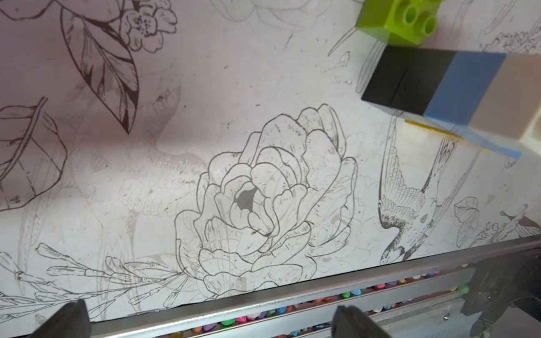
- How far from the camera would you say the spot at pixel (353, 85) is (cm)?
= 18.2
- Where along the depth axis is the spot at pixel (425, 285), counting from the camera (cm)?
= 33.4
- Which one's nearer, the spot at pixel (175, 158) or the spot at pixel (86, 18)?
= spot at pixel (86, 18)
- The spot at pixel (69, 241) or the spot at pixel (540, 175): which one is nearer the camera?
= spot at pixel (69, 241)
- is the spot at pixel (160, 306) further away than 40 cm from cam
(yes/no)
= no
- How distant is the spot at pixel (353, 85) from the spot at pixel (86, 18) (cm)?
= 14.7
